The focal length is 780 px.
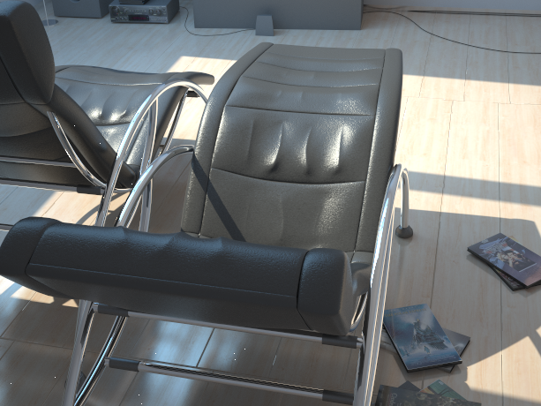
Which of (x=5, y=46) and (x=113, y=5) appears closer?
(x=5, y=46)

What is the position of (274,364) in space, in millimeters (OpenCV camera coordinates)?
(12, 547, 2665)

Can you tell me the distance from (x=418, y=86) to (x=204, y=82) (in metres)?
1.49

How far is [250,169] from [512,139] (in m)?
1.82

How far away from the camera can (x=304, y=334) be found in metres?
2.01

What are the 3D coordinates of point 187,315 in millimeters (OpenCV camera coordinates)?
(-185, 250, 1742)

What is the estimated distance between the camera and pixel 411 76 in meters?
4.79

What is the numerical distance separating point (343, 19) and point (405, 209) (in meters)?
2.71

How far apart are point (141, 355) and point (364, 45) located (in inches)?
126

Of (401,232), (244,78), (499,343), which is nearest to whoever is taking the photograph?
(499,343)

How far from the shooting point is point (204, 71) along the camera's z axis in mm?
4989

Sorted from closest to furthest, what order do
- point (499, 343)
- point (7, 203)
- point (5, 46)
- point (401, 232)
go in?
point (5, 46), point (499, 343), point (401, 232), point (7, 203)

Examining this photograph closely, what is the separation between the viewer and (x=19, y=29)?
2.08 meters

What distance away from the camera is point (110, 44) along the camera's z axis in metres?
5.49

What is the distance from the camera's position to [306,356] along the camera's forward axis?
2.69m

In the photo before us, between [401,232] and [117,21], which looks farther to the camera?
[117,21]

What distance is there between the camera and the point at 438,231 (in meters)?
3.32

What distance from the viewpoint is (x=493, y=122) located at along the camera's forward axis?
4203 mm

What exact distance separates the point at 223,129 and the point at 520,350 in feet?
4.21

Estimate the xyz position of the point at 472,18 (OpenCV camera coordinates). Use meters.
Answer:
(1.47, -1.34, 5.69)

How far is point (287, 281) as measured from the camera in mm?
1518

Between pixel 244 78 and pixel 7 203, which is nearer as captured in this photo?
pixel 244 78

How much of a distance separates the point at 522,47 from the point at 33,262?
428 cm
